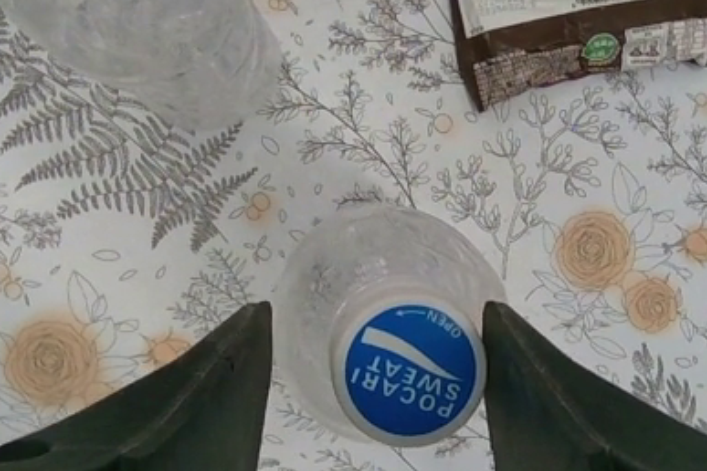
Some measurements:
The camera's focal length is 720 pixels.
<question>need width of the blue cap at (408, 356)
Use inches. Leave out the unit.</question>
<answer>1.1</answer>
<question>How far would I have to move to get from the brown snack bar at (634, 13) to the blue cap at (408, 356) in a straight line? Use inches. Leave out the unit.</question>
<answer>10.1</answer>
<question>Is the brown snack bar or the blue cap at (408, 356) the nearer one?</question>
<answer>blue cap</answer>
